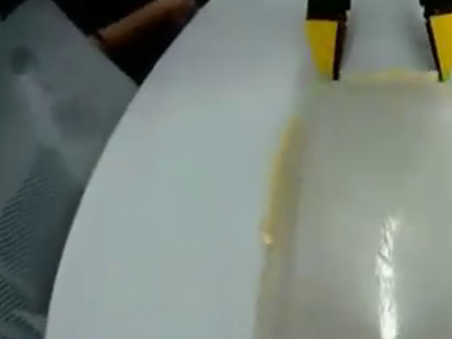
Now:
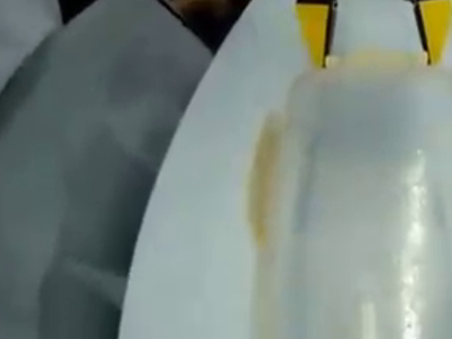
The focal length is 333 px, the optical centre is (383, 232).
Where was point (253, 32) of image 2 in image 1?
[192, 49]
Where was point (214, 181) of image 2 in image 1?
[105, 329]
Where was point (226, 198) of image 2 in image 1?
out of view
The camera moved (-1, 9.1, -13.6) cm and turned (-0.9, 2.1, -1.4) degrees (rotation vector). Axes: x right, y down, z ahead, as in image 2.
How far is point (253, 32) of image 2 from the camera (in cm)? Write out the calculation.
In image 1: (192, 49)
Lens distortion: too large to triangulate
Estimated depth: about 37.3 cm
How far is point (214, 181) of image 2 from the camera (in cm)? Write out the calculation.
In image 1: (105, 329)
Lens distortion: too large to triangulate
Estimated depth: about 25.8 cm
